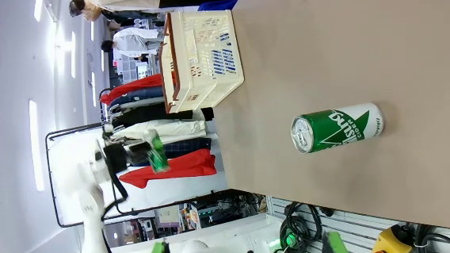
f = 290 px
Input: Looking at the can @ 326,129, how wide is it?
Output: approx. 1.9 inches
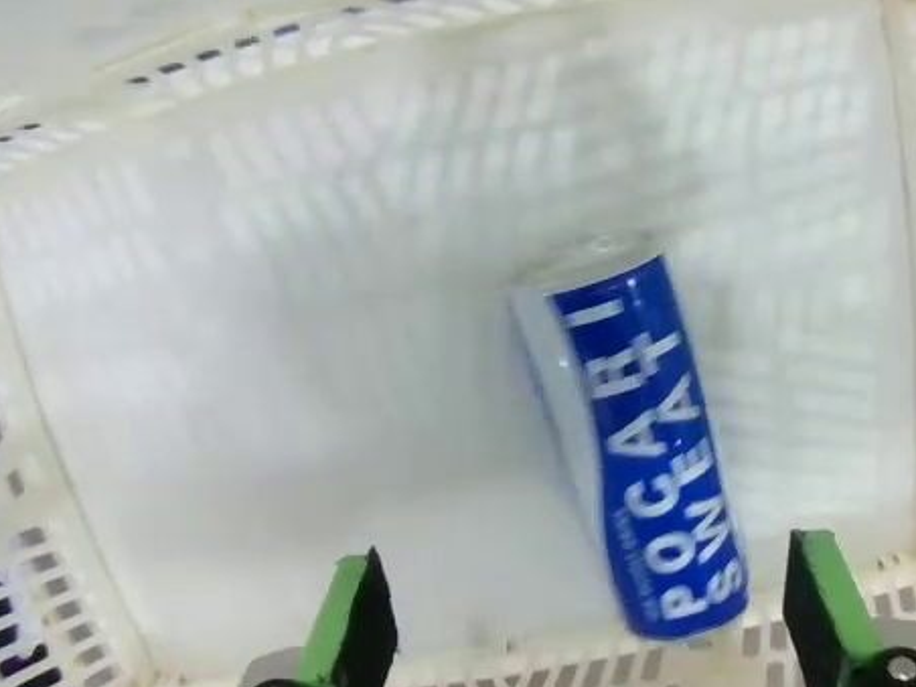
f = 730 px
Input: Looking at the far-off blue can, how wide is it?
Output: approx. 1.7 inches
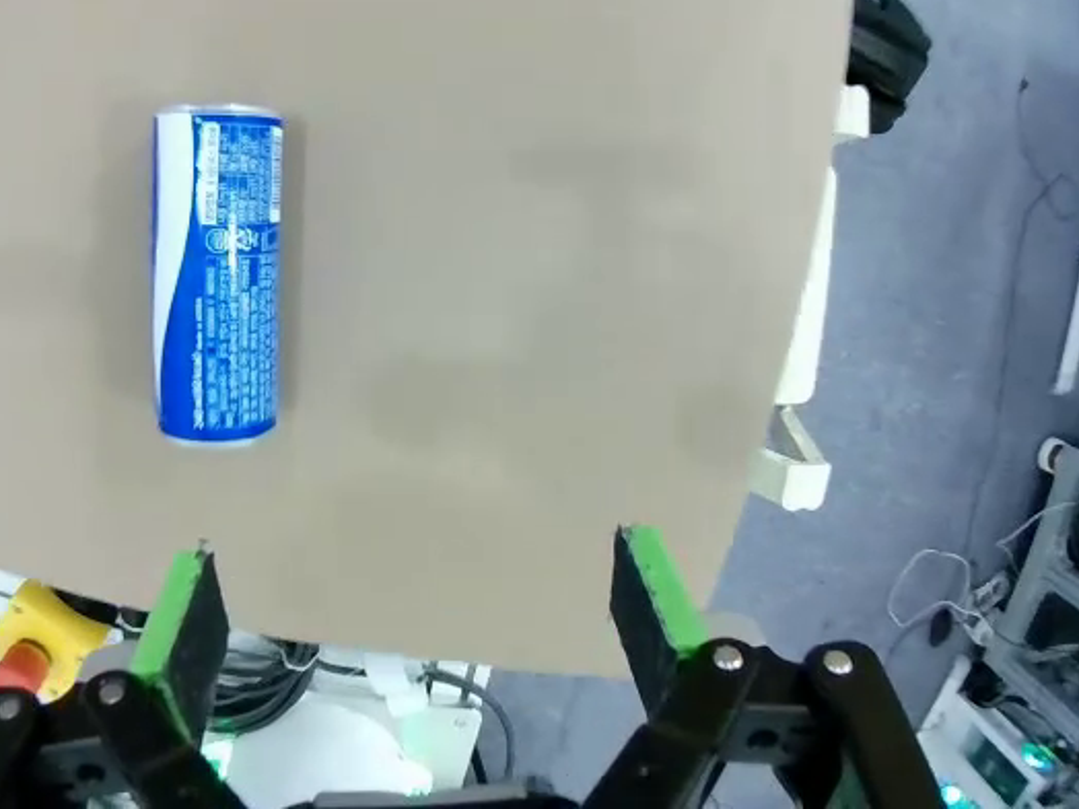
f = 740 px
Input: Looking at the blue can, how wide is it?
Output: approx. 1.9 inches
